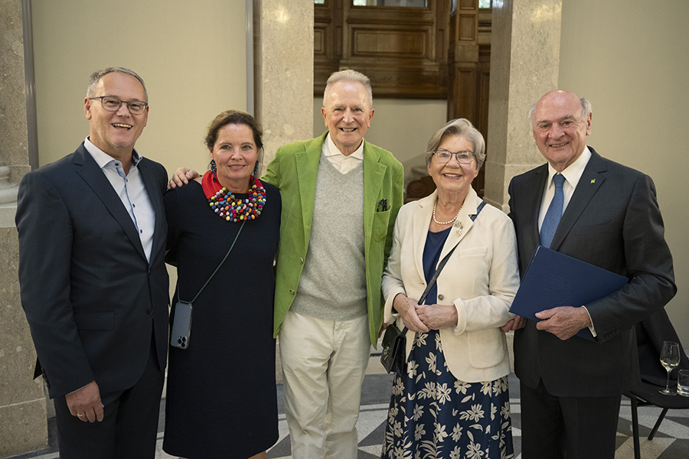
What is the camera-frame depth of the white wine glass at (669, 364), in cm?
300.4
